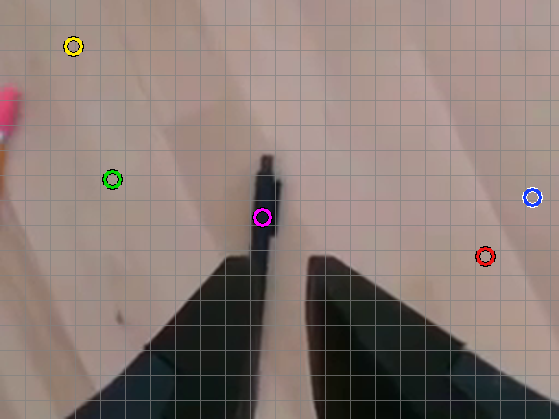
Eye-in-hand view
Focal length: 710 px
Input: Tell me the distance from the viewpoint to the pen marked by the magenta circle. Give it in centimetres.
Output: Around 38.1 cm.
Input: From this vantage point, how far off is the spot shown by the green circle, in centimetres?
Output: Around 38.6 cm.
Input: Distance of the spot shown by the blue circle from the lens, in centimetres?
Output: Around 38.3 cm.
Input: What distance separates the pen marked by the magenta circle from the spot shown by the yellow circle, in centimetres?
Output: Around 14.3 cm.
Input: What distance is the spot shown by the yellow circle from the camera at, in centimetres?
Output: Around 38.4 cm.
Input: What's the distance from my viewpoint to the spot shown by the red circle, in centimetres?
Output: Around 38.4 cm.
